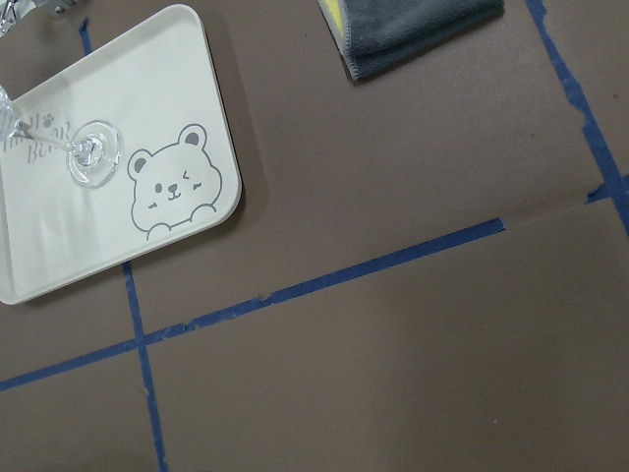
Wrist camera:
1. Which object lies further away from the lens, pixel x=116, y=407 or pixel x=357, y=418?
pixel x=116, y=407
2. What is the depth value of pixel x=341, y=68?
37.5 centimeters
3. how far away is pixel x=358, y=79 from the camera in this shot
36.7 centimeters
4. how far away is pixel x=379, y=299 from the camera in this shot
34.0 centimeters
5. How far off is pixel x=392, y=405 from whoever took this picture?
32.7 centimeters
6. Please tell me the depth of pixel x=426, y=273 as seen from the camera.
33.0 centimeters
